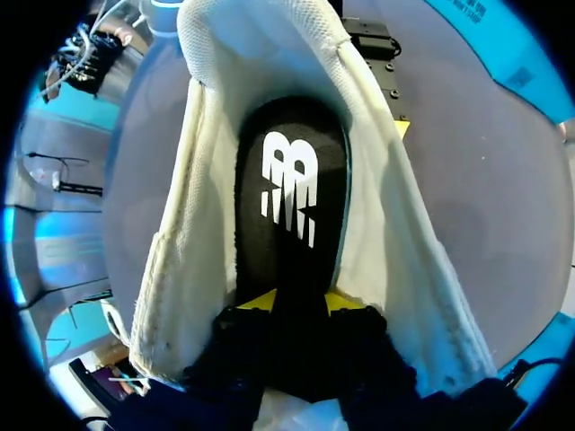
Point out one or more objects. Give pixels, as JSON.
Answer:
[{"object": "black insole", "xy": [292, 180]}]

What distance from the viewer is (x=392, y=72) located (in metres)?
0.075

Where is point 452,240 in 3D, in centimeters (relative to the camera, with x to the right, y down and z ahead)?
(11.8, 1.5, 11.1)

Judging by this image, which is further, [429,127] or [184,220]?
[429,127]

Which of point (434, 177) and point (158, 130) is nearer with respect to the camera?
point (434, 177)

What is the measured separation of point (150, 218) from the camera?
0.543ft

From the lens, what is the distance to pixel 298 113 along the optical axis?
0.092 metres

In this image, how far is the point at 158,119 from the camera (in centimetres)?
16.6

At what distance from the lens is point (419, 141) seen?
0.380ft

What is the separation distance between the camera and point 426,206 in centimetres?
11.6

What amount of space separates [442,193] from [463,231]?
0.036 m

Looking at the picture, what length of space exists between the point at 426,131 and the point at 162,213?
0.847ft

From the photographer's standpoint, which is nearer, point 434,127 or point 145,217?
point 434,127

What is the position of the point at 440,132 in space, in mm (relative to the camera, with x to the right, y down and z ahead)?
(115, -73, 111)

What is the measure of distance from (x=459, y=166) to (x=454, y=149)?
15 millimetres

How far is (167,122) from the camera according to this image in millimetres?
162

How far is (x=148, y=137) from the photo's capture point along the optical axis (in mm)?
169

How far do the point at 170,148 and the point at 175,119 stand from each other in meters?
0.037
